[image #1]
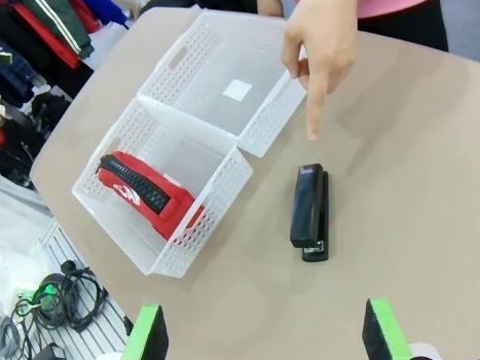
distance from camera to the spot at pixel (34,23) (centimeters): 150.8
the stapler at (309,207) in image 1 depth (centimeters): 42.2
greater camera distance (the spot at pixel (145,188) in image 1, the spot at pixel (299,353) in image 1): spot at pixel (145,188) in image 1
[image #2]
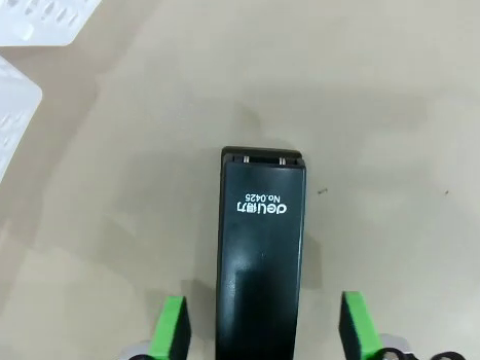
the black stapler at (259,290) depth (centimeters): 11.9
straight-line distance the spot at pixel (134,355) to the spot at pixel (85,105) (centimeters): 10.4
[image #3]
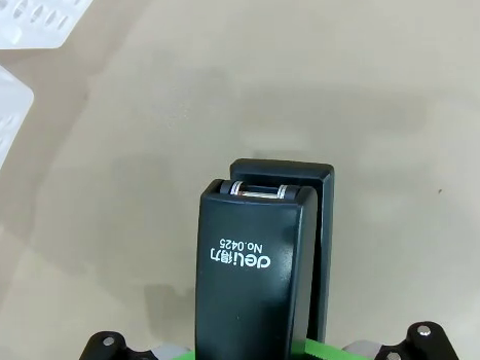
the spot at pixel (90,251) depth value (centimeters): 16.4
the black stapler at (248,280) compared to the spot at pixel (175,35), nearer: black stapler at (248,280)
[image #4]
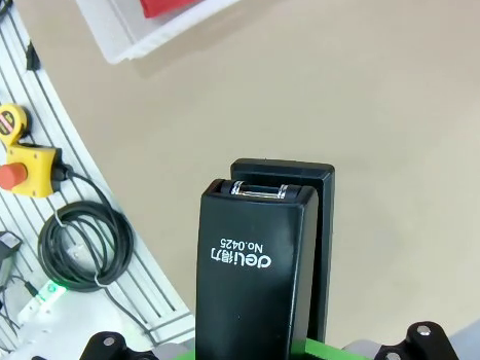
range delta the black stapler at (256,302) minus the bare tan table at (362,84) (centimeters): -29.1
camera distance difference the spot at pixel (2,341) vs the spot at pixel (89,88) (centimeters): 24.2
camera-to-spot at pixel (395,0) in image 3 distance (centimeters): 13.8
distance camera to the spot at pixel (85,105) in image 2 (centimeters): 15.0
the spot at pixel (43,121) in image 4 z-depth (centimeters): 54.7
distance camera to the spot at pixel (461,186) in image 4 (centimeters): 39.2
